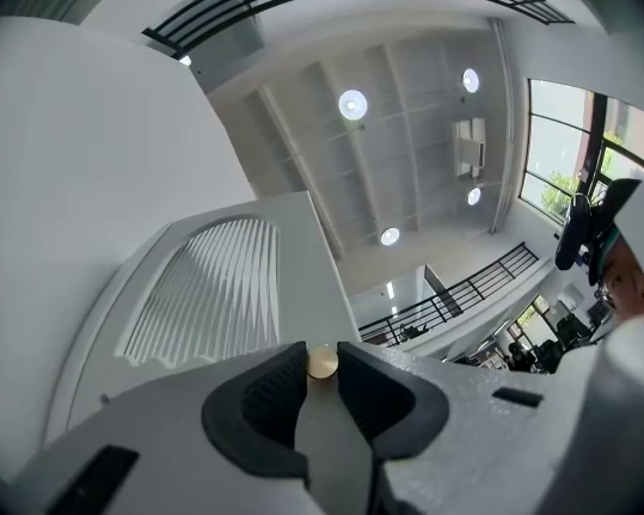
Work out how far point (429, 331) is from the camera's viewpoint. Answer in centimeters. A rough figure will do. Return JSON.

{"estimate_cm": 379}

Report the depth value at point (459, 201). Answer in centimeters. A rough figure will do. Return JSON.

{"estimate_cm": 518}

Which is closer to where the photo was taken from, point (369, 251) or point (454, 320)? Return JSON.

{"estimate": "point (454, 320)"}

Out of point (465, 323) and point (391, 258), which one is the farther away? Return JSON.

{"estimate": "point (391, 258)"}

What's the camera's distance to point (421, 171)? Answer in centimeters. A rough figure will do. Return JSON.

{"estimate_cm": 446}

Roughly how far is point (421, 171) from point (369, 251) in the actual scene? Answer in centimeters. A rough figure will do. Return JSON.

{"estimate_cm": 300}

